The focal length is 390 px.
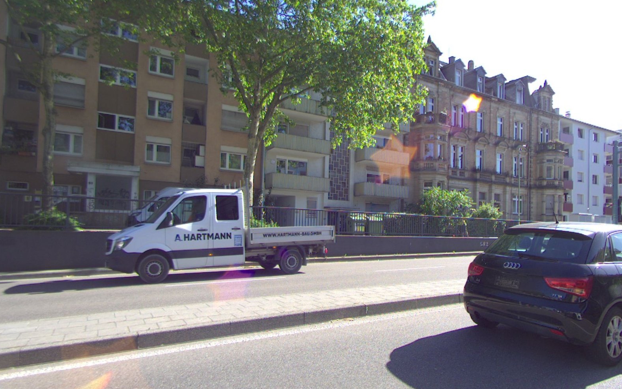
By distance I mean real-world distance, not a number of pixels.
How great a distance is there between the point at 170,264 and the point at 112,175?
15.2m

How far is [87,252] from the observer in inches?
467

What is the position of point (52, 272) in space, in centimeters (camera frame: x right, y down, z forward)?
(-710, 206, 1095)

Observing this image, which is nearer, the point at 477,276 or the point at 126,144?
the point at 477,276

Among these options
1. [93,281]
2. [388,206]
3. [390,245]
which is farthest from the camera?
[388,206]

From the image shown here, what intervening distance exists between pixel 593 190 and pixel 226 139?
4946 centimetres

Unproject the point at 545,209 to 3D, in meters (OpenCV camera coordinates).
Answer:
(27.01, 1.64, 43.13)

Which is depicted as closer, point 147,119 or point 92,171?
point 92,171

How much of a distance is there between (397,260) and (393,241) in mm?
3263

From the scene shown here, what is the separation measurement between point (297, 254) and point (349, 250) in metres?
5.24

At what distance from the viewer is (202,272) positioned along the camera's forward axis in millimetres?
10617

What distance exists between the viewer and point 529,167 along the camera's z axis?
4360 centimetres

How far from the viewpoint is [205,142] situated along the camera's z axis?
88.2 ft

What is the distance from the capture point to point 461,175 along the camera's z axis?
3844 centimetres

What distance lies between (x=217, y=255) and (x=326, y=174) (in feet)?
70.0

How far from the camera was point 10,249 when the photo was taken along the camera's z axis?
11.0 meters

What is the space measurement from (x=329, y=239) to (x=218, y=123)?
18160 millimetres

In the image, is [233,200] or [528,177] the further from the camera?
[528,177]

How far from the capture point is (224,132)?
27.6 metres

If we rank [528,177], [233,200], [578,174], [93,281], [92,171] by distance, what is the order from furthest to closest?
[578,174]
[528,177]
[92,171]
[233,200]
[93,281]

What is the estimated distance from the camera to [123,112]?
24.9m

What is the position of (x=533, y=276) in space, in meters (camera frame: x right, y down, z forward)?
(2.11, 0.75, 3.54)

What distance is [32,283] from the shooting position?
8.89 m
